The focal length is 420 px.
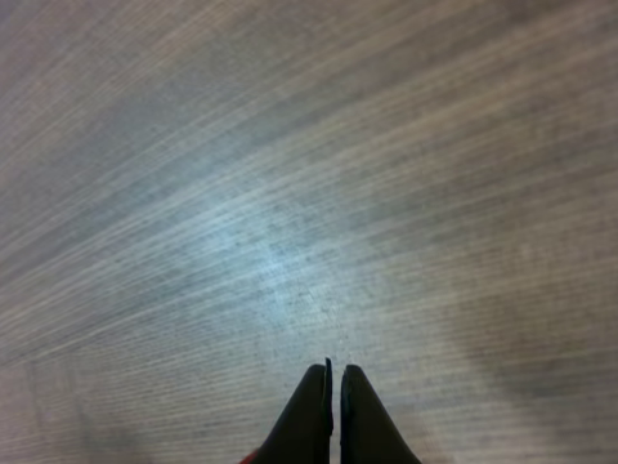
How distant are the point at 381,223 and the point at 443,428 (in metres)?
0.067

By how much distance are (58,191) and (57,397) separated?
10.7 centimetres

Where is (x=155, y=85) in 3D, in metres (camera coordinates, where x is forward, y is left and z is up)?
(0.185, 0.066, 0.063)

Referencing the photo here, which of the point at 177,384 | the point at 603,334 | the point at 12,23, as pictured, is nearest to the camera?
the point at 603,334

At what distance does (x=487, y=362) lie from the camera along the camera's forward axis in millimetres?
120

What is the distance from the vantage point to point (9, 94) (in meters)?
0.241

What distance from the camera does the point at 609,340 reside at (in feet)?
0.343

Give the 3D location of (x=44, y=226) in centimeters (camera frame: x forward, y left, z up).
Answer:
(22.7, 13.8, 0.3)

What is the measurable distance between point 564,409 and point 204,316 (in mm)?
131

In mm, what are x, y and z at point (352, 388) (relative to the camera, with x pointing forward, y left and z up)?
(78, -8, -29)

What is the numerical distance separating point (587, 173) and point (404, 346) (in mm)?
73

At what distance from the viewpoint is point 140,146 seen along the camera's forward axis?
19.0 cm

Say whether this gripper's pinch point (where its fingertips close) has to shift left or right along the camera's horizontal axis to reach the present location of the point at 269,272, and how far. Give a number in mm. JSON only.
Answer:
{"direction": "left", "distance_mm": 20}

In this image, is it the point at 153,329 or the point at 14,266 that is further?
the point at 14,266

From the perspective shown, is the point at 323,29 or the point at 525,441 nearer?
the point at 525,441

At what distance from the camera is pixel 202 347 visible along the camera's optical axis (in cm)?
17.5

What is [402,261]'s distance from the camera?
5.19 inches

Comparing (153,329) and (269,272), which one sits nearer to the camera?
(269,272)

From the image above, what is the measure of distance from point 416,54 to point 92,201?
6.47 inches

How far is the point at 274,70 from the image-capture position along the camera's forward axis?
154mm

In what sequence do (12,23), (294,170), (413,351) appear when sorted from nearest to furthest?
(413,351), (294,170), (12,23)

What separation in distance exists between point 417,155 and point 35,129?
20.8cm

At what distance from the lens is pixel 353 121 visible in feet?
0.457

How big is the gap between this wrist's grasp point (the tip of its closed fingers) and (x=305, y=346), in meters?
0.056

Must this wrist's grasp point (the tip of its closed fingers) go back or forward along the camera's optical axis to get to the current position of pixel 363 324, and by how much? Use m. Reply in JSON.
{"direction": "forward", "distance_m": 0.044}

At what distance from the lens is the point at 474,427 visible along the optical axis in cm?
12.2

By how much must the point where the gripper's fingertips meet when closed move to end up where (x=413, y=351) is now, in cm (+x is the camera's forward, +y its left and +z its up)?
(3.6, -2.7, -0.3)
